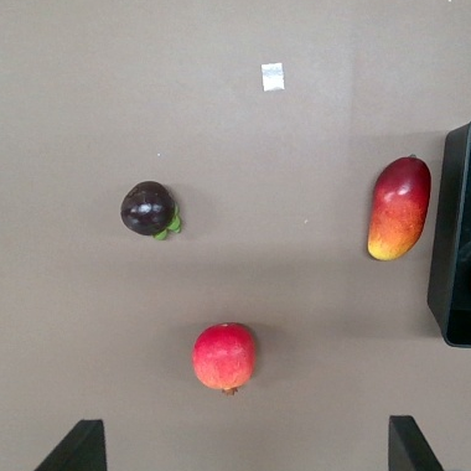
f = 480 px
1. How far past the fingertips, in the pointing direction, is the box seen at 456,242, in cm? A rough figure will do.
Something like 34 cm.
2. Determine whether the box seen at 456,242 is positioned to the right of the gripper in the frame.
yes
